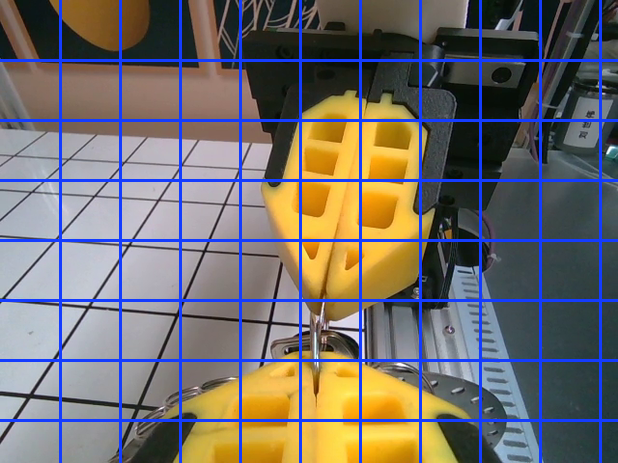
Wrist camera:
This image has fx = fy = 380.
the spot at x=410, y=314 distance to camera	16.1 inches
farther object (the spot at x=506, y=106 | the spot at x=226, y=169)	The spot at x=226, y=169
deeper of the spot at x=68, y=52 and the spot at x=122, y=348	The spot at x=68, y=52
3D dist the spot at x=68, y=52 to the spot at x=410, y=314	29.6 inches
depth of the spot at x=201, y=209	21.5 inches
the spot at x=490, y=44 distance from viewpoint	5.0 inches
